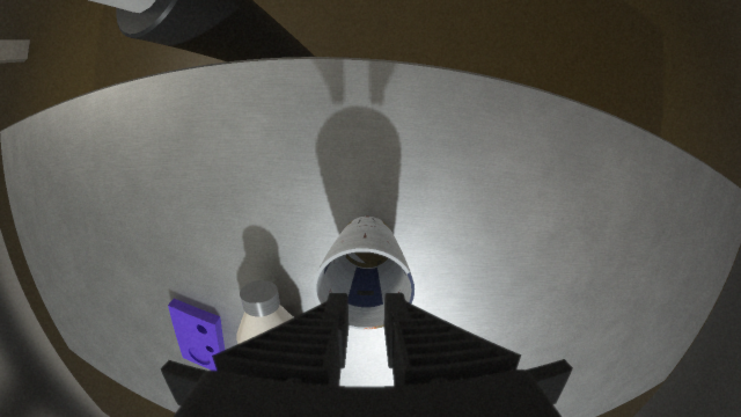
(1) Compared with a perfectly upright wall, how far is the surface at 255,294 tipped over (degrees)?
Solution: Approximately 0 deg
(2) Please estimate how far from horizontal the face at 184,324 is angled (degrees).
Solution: Approximately 0 deg
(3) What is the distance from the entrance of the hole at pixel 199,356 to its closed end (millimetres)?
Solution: Approximately 4 mm
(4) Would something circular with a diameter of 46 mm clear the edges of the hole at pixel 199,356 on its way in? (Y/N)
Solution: N
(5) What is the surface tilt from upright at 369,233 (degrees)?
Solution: Approximately 7 deg
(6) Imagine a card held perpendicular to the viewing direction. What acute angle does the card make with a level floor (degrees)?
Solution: Approximately 19 deg
